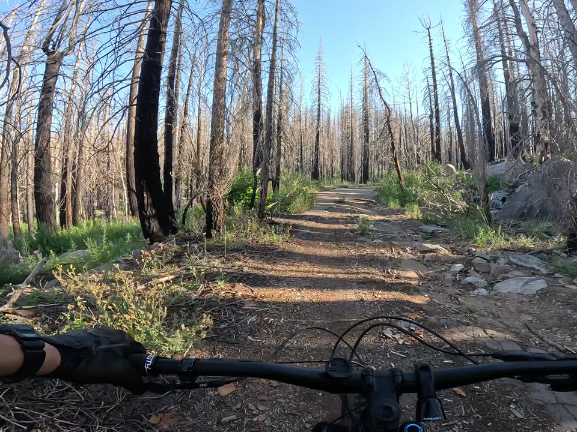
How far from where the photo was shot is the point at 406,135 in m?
16.4

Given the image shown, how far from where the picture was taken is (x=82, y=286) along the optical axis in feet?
12.2

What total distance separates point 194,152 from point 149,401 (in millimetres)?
5256

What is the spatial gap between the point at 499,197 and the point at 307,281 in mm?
6838

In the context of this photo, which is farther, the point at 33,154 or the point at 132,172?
the point at 132,172

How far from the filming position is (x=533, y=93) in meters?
5.00

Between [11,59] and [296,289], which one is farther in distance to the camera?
[296,289]

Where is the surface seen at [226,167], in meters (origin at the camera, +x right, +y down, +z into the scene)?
(-1.01, -0.80, 6.20)

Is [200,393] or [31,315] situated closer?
[200,393]

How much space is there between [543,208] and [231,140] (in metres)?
6.41

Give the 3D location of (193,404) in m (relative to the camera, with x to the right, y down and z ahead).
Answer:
(-0.60, 1.21, 2.42)

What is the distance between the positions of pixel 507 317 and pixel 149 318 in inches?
136

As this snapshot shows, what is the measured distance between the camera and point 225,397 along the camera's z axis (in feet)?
8.26

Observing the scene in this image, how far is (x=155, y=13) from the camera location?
527cm

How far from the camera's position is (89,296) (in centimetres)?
352

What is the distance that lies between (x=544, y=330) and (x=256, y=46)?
21.3 feet

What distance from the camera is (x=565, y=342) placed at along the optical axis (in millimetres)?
3137

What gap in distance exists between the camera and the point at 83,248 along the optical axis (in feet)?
32.1

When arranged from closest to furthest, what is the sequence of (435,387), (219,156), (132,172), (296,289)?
1. (435,387)
2. (296,289)
3. (219,156)
4. (132,172)

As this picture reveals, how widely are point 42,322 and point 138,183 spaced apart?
363 centimetres

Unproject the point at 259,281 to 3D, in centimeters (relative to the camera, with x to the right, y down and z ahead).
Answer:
(-34, 80, 452)

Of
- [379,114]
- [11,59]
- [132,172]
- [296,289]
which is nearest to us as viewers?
[11,59]

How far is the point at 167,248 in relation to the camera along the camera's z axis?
5526 mm
